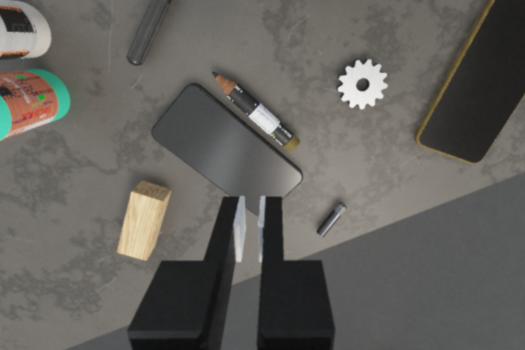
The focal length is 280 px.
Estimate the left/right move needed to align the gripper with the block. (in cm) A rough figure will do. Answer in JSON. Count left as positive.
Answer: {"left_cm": 12}
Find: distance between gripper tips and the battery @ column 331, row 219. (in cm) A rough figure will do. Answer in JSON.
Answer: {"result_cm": 20}
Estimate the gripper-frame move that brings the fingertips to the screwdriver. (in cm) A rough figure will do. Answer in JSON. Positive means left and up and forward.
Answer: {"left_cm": 9, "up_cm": 9, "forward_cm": 14}
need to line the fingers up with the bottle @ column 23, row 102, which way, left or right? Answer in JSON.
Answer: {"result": "left"}
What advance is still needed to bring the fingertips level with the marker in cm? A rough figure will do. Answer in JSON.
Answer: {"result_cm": 14}
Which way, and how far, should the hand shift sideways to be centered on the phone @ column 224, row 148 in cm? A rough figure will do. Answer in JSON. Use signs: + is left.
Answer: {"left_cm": 4}
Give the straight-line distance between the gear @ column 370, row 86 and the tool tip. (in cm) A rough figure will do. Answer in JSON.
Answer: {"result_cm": 18}
